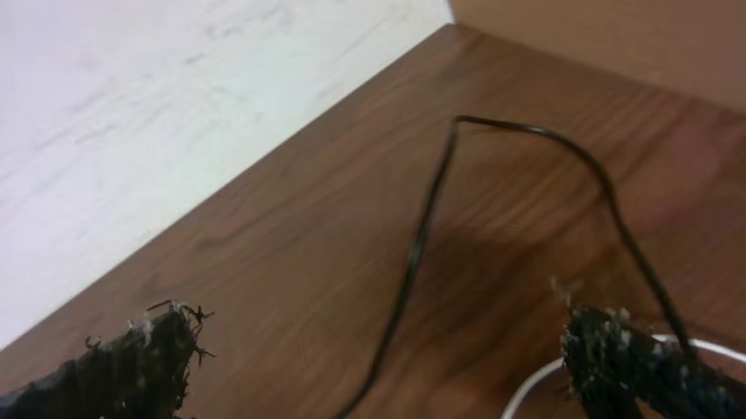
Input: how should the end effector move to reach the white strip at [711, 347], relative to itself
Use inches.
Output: Right 6.4 inches / down 2.5 inches / forward 2.5 inches
